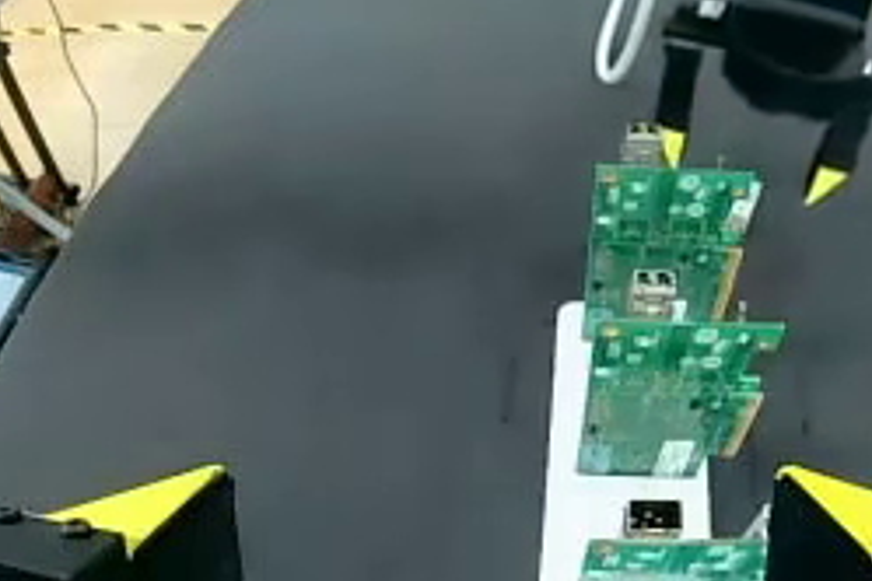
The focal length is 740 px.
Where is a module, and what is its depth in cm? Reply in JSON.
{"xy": [674, 393], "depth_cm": 27.5}
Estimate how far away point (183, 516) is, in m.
0.093
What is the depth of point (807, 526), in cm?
10.3
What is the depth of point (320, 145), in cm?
53.4
